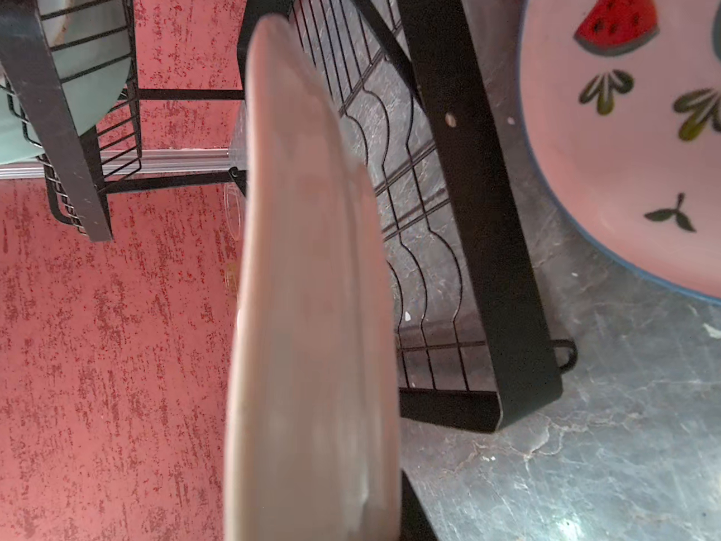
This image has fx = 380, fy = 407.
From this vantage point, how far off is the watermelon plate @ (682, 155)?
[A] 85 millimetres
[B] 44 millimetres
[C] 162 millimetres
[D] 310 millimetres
C
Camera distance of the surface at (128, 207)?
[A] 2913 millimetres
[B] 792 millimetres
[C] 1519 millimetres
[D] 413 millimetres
B
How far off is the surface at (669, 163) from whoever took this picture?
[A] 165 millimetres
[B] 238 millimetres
A
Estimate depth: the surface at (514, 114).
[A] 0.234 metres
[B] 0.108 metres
A
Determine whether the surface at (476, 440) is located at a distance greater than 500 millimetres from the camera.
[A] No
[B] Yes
A
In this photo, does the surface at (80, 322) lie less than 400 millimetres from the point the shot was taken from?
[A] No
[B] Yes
A
